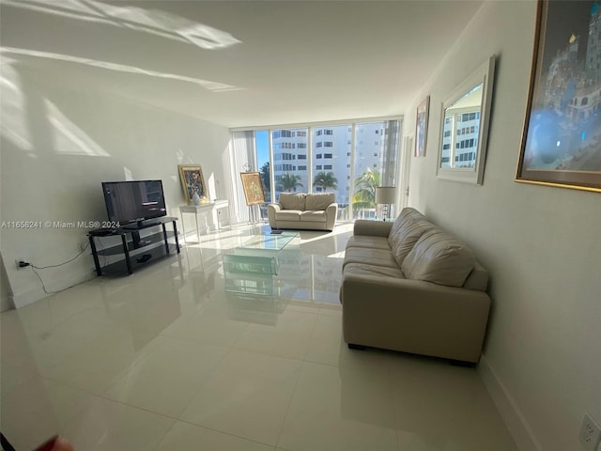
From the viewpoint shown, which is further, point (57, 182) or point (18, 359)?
point (57, 182)

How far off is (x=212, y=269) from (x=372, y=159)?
4.25 m

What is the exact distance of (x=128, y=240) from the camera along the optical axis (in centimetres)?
370

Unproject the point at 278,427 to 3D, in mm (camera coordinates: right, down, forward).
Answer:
(-115, 1058, 1275)

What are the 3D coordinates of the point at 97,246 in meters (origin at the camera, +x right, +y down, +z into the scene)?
(-2.69, 0.28, 3.23)

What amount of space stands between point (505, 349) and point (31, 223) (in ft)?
14.0

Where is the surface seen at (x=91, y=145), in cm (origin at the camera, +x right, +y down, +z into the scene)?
(-271, -104, 317)

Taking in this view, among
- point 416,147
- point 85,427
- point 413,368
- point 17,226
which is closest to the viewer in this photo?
point 85,427

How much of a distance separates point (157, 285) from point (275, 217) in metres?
2.91

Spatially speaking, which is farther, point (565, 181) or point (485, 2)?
point (485, 2)

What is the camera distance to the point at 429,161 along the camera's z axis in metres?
2.98

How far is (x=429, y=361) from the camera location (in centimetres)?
170

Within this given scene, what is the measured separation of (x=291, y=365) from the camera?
1.68 m

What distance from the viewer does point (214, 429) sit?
127 centimetres

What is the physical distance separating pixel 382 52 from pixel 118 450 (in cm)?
344

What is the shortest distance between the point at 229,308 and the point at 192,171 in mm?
3558

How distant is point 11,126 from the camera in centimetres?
243

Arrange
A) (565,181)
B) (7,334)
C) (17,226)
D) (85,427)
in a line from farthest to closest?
(17,226), (7,334), (85,427), (565,181)

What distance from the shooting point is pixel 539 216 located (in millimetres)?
1121

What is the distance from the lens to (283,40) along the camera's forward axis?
6.90ft

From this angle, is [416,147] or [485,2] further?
[416,147]

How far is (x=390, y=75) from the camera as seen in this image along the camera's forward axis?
117 inches

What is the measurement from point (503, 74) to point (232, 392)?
2496mm
